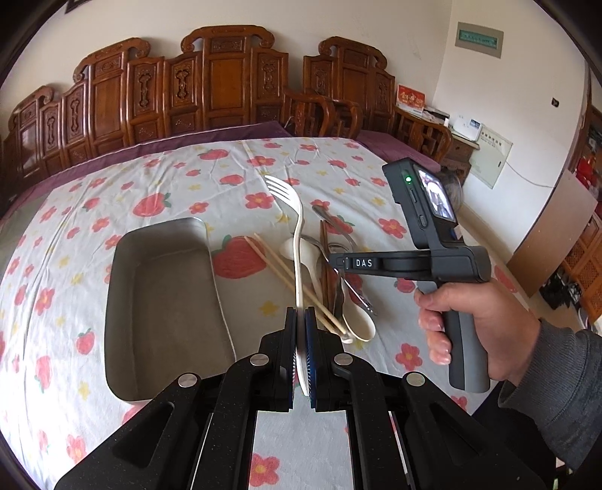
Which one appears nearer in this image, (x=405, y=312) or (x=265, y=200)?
(x=405, y=312)

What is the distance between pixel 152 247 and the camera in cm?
26.3

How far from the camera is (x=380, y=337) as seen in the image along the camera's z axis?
0.242 m

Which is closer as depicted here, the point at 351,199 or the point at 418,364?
the point at 418,364

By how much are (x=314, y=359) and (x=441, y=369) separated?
0.232 m

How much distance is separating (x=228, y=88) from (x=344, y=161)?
2.969ft

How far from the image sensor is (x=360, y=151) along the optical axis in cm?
67.0

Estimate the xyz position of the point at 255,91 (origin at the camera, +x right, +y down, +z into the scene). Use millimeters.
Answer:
(-250, -910, 1024)

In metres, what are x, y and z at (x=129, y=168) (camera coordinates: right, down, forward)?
(-0.463, -0.240, 0.469)

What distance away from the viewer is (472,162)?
1343mm

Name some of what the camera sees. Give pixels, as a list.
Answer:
- white fork (297,226)

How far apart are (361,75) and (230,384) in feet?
5.522

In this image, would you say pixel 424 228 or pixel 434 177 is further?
pixel 434 177

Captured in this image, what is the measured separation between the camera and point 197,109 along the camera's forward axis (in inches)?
37.97

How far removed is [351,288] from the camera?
28.5cm

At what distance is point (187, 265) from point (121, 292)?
0.096 metres

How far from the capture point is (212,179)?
439mm

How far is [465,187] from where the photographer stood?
147.6 cm
